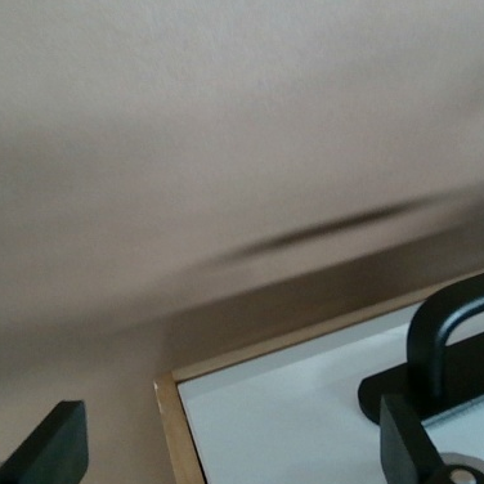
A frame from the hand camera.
How far are you from the handle at x=462, y=300? Measure from the fingertips.
4.3 inches.
